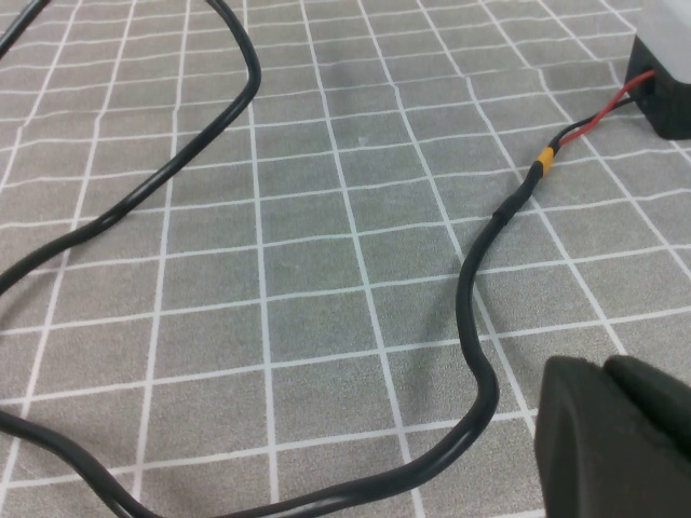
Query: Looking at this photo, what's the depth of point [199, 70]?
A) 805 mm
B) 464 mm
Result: B)
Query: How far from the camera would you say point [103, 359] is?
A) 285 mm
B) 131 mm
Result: A)
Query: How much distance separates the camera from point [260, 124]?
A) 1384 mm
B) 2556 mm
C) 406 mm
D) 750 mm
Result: C)
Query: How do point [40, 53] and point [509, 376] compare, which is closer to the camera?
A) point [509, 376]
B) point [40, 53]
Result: A)
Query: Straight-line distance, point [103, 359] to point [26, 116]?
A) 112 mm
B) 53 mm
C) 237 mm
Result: C)
